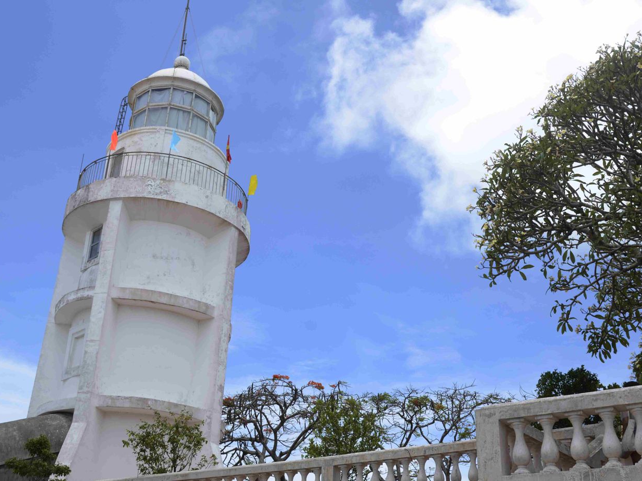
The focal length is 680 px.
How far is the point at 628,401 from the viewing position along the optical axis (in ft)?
20.0

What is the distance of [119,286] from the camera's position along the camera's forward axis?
68.1 ft

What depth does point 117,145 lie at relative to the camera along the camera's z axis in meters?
24.5

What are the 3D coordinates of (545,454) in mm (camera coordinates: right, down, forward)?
(2125, 2025, 6458)

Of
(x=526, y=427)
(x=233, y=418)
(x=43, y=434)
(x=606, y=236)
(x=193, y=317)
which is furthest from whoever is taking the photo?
(x=233, y=418)

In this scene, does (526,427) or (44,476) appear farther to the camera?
(44,476)

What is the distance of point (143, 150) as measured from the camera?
23593 millimetres

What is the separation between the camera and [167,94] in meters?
24.6

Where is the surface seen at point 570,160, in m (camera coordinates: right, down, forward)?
(5.07, -1.62, 13.86)

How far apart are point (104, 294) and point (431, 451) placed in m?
14.4

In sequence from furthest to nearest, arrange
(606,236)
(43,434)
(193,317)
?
(193,317) > (43,434) > (606,236)

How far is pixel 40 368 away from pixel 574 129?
57.5ft

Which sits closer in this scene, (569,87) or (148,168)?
(569,87)

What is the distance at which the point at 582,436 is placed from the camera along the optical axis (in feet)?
20.8

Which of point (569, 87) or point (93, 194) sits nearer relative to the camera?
point (569, 87)

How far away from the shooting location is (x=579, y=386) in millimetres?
26203

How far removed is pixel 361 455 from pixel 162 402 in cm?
1214

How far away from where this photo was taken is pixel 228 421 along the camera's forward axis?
99.1ft

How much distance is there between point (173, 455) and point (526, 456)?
10.4 meters

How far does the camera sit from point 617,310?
15.1m

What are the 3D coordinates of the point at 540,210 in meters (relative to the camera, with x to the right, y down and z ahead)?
(4.62, -0.63, 14.37)

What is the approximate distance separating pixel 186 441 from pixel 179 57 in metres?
16.2

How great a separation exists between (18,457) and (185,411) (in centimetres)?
442
